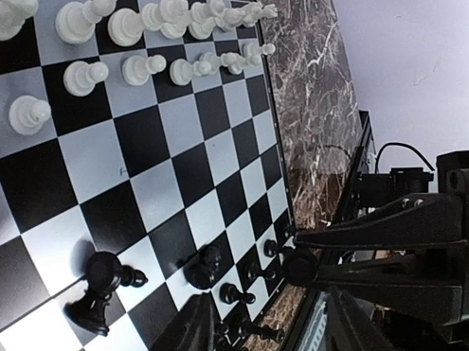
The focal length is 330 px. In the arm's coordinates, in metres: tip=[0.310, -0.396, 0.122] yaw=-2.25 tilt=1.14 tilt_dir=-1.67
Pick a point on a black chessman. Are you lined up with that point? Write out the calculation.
Black chessman: pixel (106, 274)
Where the gripper would land if lowered vertically: (126, 267)
Error right in the picture: about -0.008 m
Error up in the picture: about -0.003 m
Picture right, in the arm's axes = (cos(yaw), sin(yaw)) = (cos(-2.25), sin(-2.25)) = (-0.628, -0.778)
Picture up, in the arm's axes = (-sin(yaw), cos(yaw)) = (0.778, -0.628)
Move = error right * picture right + error up * picture up = -0.008 * (-0.628, -0.778) + (-0.003) * (0.778, -0.628) = (0.003, 0.008) m
New position = tip + move = (0.310, -0.396) + (0.003, 0.008) = (0.313, -0.388) m
Distance to move = sqrt(0.003^2 + 0.008^2) = 0.009 m
Lined up (within 0.02 m)? 0.009 < 0.02, so yes
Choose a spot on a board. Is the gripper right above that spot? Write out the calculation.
Board: pixel (159, 170)
Where the gripper would land if lowered vertically: (126, 267)
Error right in the picture: about 0.038 m
Error up in the picture: about 0.044 m
Picture right, in the arm's axes = (cos(yaw), sin(yaw)) = (cos(-2.25), sin(-2.25)) = (-0.628, -0.778)
Picture up, in the arm's axes = (-sin(yaw), cos(yaw)) = (0.778, -0.628)
Move = error right * picture right + error up * picture up = 0.038 * (-0.628, -0.778) + 0.044 * (0.778, -0.628) = (0.010, -0.057) m
New position = tip + move = (0.310, -0.396) + (0.010, -0.057) = (0.320, -0.453) m
Distance to move = sqrt(0.010^2 + (-0.057)^2) = 0.058 m
Lined up (within 0.02 m)? 0.058 >= 0.02, so no
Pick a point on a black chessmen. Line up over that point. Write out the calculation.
Black chessmen: pixel (245, 327)
Where the gripper would land if lowered vertically: (126, 267)
Error right in the picture: about 0.107 m
Error up in the picture: about -0.079 m
Picture right, in the arm's axes = (cos(yaw), sin(yaw)) = (cos(-2.25), sin(-2.25)) = (-0.628, -0.778)
Picture up, in the arm's axes = (-sin(yaw), cos(yaw)) = (0.778, -0.628)
Move = error right * picture right + error up * picture up = 0.107 * (-0.628, -0.778) + (-0.079) * (0.778, -0.628) = (-0.129, -0.034) m
New position = tip + move = (0.310, -0.396) + (-0.129, -0.034) = (0.181, -0.430) m
Distance to move = sqrt((-0.129)^2 + (-0.034)^2) = 0.133 m
Already lined up (within 0.02 m)? 0.133 >= 0.02, so no
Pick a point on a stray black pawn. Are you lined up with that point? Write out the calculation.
Stray black pawn: pixel (230, 294)
Where the gripper would land if lowered vertically: (126, 267)
Error right in the picture: about 0.093 m
Error up in the picture: about -0.045 m
Picture right, in the arm's axes = (cos(yaw), sin(yaw)) = (cos(-2.25), sin(-2.25)) = (-0.628, -0.778)
Picture up, in the arm's axes = (-sin(yaw), cos(yaw)) = (0.778, -0.628)
Move = error right * picture right + error up * picture up = 0.093 * (-0.628, -0.778) + (-0.045) * (0.778, -0.628) = (-0.093, -0.044) m
New position = tip + move = (0.310, -0.396) + (-0.093, -0.044) = (0.217, -0.440) m
Distance to move = sqrt((-0.093)^2 + (-0.044)^2) = 0.103 m
Lined up (within 0.02 m)? 0.103 >= 0.02, so no
